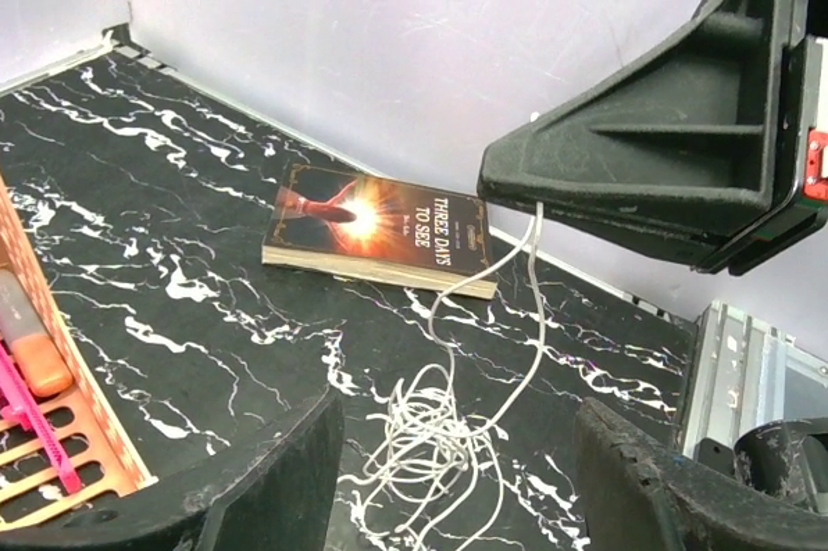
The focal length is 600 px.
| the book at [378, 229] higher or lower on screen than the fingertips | higher |
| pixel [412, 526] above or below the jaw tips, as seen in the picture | below |
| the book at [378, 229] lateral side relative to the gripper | left |
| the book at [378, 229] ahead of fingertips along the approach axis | 36.1 centimetres |
